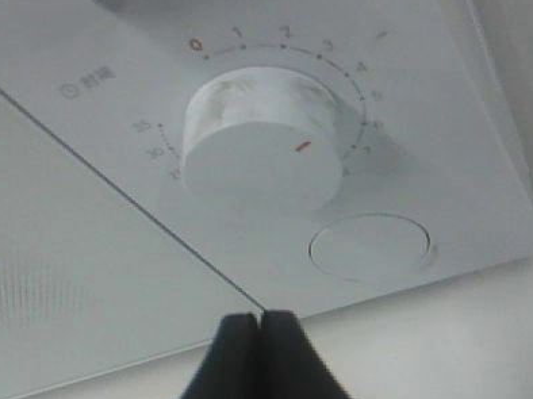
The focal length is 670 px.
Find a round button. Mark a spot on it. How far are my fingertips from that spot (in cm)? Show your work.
Where the fingertips would meet: pixel (247, 360), depth ≈ 12.0 cm
Round button: pixel (369, 246), depth ≈ 19.9 cm
Forward = object depth - fingertip depth = 19.9 - 12.0 = 7.9 cm
Right of the fingertips ≈ 3.6 cm
Down from the fingertips ≈ -1.3 cm
Distance = √(forward² + right² + down²) = √(7.9² + 3.6² + (-1.3)²) = 8.8 cm
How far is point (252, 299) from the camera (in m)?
0.223
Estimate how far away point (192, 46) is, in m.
0.142
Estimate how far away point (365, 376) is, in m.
0.231
